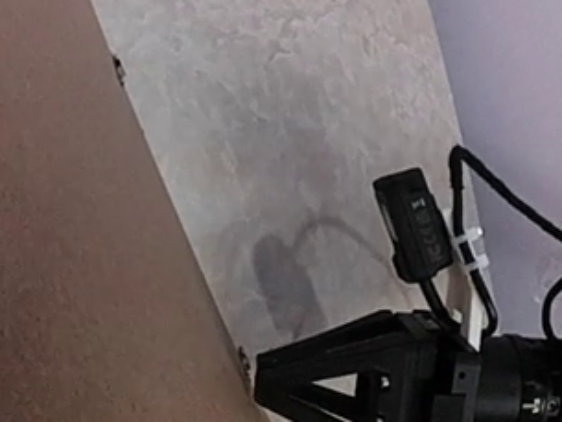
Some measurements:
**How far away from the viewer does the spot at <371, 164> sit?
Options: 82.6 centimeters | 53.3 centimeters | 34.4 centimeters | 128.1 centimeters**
53.3 centimeters

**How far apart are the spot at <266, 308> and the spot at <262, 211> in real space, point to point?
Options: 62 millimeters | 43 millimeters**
62 millimeters

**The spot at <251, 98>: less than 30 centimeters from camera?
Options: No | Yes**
No

